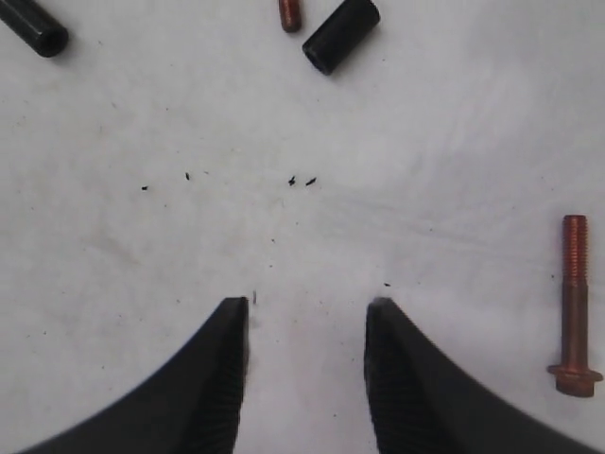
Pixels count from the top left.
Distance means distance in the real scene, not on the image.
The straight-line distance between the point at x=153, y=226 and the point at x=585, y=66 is 21.0 cm.
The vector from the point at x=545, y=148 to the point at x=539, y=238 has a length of 4.0 cm.
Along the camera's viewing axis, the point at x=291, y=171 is 21.6 cm out.
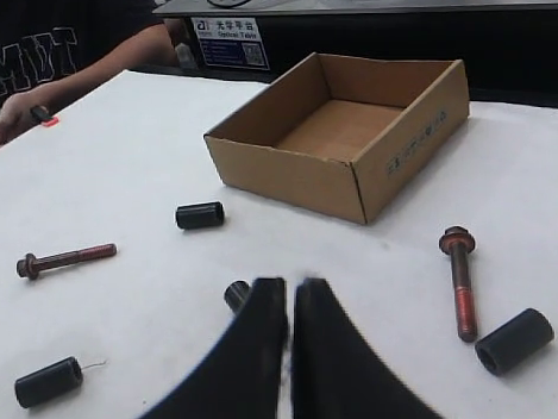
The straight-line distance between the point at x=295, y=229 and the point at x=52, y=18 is 67.4 cm.
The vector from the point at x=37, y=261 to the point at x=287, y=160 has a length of 20.4 cm.
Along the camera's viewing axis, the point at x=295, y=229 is 40.7 cm out.
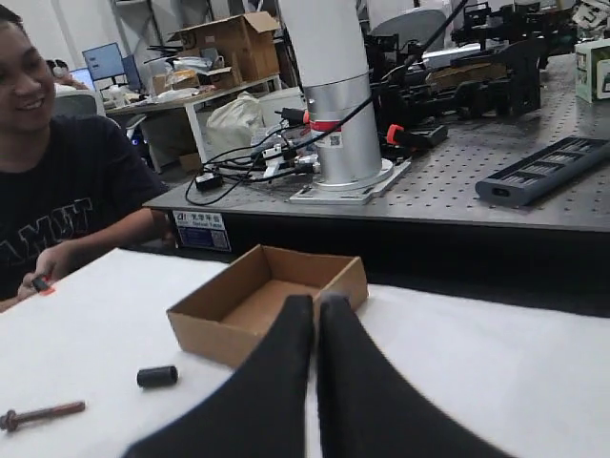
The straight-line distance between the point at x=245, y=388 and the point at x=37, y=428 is 45.0 cm.
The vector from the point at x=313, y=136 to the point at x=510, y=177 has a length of 25.5 cm.
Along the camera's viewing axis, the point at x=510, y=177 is 53.6 cm out.
